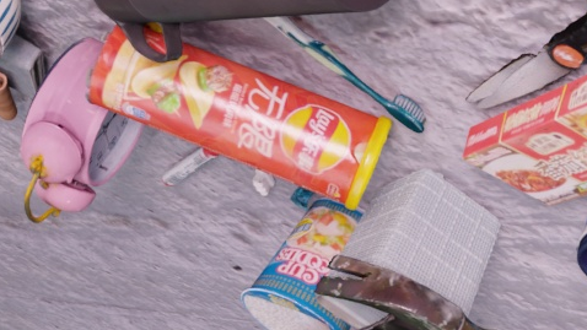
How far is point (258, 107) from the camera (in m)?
0.784
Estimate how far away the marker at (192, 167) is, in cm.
101.3
